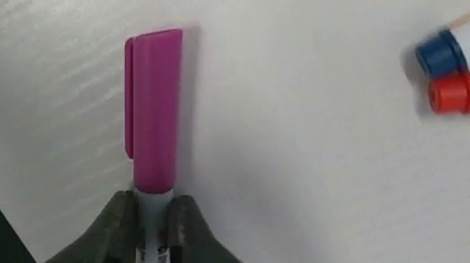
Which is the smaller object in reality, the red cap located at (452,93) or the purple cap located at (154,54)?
red cap
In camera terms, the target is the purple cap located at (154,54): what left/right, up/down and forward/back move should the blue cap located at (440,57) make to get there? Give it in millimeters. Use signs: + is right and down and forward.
-64, -1, 5
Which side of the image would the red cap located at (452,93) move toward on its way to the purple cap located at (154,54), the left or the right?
left
